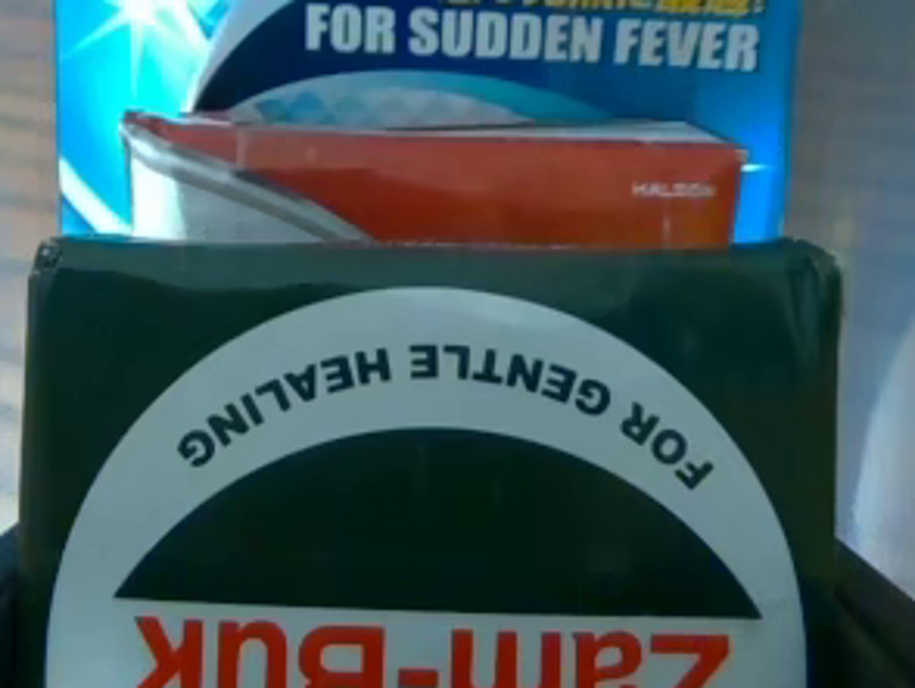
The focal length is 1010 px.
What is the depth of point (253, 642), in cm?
7.3
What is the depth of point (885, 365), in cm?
18.2
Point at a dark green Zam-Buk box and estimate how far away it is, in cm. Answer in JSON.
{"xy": [431, 549], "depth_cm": 7.3}
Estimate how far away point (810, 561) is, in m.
0.076
